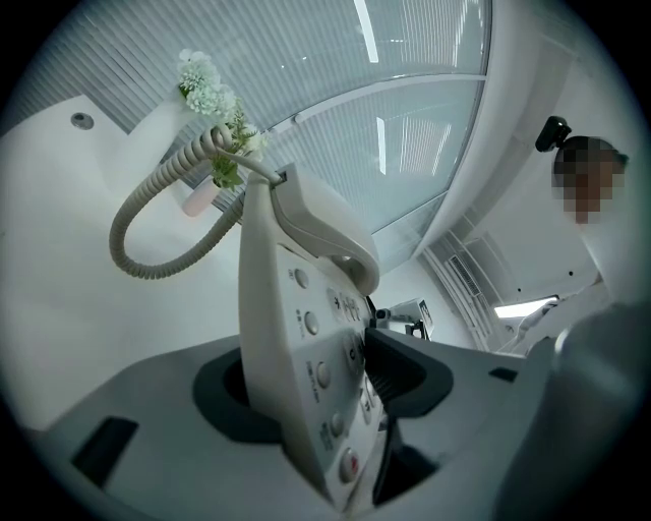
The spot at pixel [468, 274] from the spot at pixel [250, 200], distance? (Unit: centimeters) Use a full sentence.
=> The straight-line distance between the spot at pixel [468, 274] and the spot at pixel [250, 200] is 383.9 cm.
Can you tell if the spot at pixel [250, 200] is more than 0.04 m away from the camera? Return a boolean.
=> true
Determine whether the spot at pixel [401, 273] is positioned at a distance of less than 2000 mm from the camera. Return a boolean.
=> false
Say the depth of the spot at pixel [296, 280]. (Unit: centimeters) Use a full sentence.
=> The camera is separated from the spot at pixel [296, 280] by 6.3 cm.
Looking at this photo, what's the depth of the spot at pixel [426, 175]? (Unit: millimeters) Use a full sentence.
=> Relative to the camera, the spot at pixel [426, 175] sits at a depth of 932 mm.
